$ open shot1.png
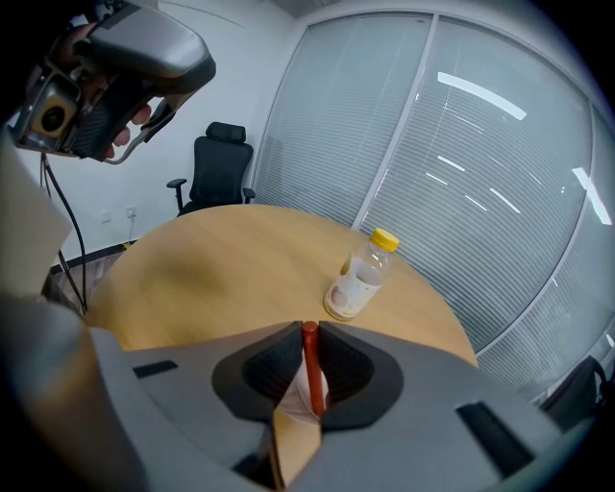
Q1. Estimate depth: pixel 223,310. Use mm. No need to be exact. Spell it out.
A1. one hundred ninety-six millimetres

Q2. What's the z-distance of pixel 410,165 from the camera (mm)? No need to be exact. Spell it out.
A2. five hundred sixty-two millimetres

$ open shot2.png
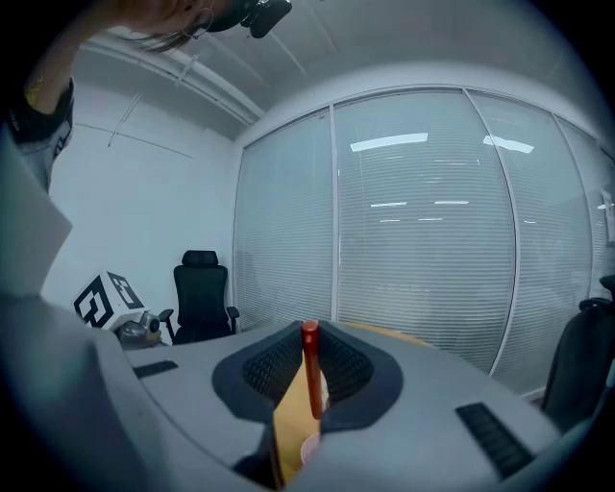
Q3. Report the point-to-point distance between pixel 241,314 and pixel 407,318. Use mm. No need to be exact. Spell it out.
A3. one thousand four hundred thirty millimetres

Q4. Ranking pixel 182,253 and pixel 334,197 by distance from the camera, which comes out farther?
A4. pixel 182,253

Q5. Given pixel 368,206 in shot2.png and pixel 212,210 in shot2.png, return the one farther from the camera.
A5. pixel 212,210 in shot2.png

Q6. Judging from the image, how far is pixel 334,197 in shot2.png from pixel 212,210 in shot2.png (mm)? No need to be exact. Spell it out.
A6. one thousand three hundred forty-two millimetres

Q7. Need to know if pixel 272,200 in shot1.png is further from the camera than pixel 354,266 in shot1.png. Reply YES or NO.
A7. YES

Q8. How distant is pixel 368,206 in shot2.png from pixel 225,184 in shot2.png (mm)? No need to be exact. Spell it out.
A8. one thousand six hundred fourteen millimetres

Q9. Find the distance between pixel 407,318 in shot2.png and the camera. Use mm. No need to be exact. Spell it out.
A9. six hundred sixty-nine millimetres

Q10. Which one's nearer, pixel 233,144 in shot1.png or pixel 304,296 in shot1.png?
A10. pixel 304,296 in shot1.png

